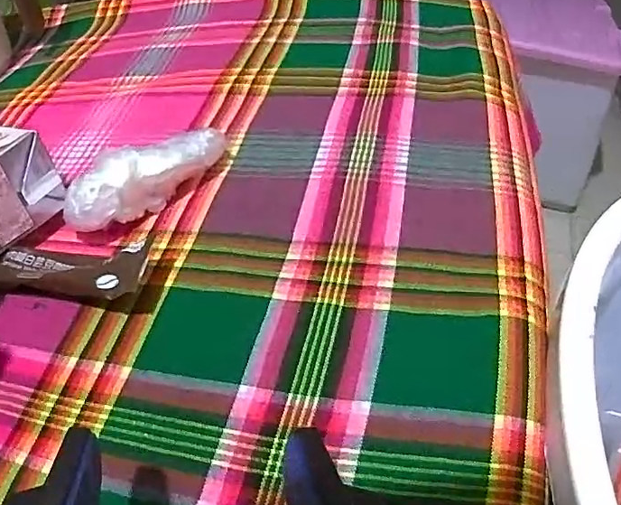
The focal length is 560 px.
Query: distance camera pixel (139, 428)
(Unit: cm)
Result: approximately 15 cm
Query: Could you figure out which of pixel (63, 262) and pixel (352, 412) is farther away?
Result: pixel (63, 262)
Query: Pixel (245, 219) and pixel (140, 256): which is further from the camera?
Result: pixel (245, 219)
